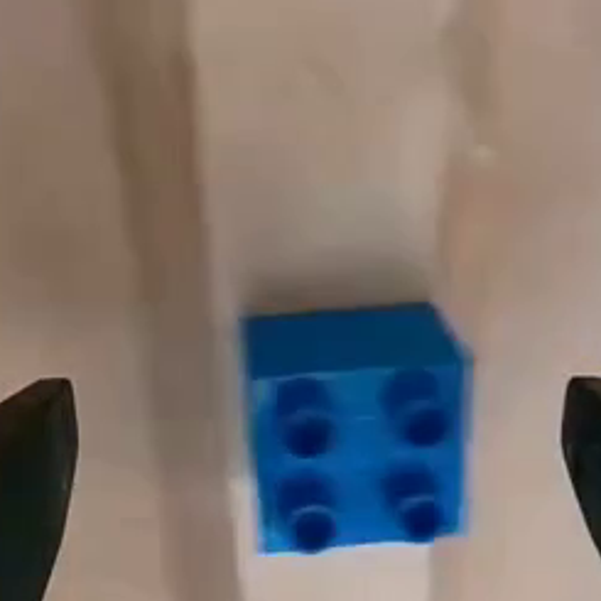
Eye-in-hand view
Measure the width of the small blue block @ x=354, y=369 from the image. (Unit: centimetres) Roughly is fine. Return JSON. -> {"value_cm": 3}
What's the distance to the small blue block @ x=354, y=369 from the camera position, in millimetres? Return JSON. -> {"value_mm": 109}
